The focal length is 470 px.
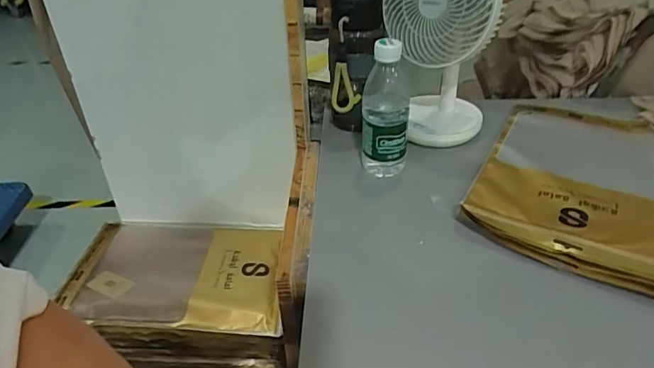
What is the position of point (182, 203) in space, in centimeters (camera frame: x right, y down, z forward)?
(-25.6, 3.4, 84.1)

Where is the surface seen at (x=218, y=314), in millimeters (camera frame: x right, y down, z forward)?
(-157, 189, 688)

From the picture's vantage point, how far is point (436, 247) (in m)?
0.53

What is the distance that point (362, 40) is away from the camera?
0.72 m

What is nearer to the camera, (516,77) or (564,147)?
(564,147)

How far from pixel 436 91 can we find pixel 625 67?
0.34 meters

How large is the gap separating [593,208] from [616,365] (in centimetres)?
20.7

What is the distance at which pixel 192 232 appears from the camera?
2.733 ft

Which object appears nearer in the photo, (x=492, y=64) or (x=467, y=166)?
(x=467, y=166)

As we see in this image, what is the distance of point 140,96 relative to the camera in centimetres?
76.4

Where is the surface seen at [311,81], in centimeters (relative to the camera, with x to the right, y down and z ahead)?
(-3.6, -23.9, 111.0)

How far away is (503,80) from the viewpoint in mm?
1086

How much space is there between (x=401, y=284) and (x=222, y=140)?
1.333ft

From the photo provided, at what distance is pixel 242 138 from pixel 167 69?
150 millimetres

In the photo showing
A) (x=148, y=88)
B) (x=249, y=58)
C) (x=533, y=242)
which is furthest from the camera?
(x=148, y=88)

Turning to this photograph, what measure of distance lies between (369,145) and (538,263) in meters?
0.24

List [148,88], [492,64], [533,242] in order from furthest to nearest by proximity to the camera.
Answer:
[492,64]
[148,88]
[533,242]

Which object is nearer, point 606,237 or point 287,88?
point 606,237

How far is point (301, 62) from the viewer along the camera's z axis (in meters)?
0.65

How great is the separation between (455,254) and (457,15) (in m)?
0.31

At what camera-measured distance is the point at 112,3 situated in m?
0.69

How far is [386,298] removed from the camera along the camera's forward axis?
477 millimetres

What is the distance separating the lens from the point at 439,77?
2.295 feet
